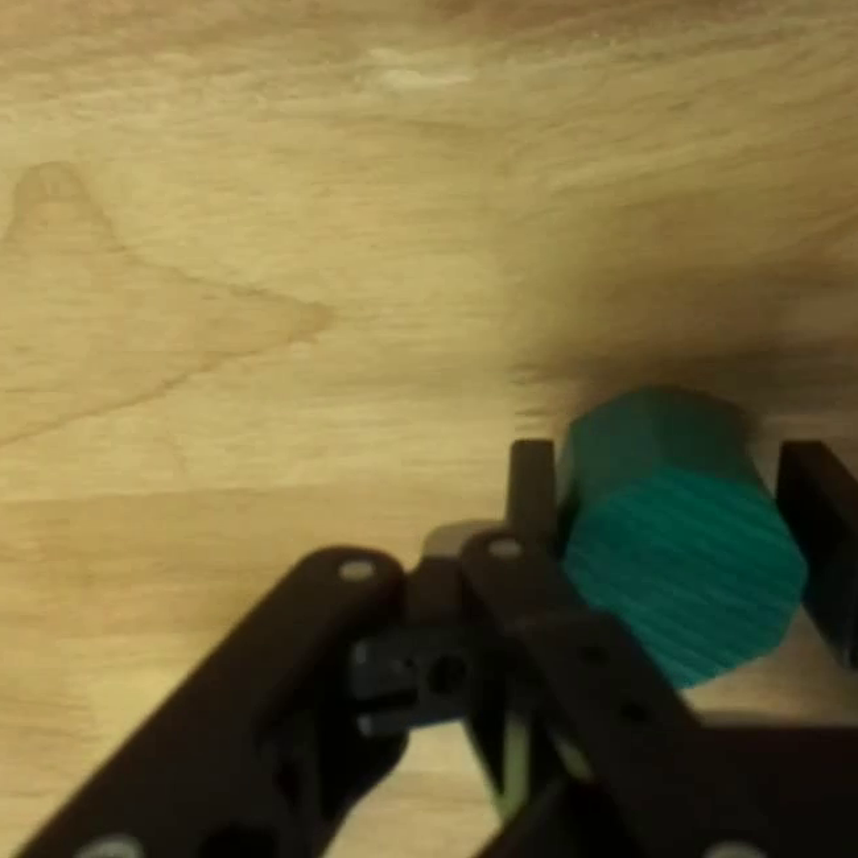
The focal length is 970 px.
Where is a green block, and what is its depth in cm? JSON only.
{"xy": [685, 573], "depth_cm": 14.5}
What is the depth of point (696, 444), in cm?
15.3
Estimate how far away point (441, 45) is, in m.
0.168
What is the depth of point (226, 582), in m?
0.215
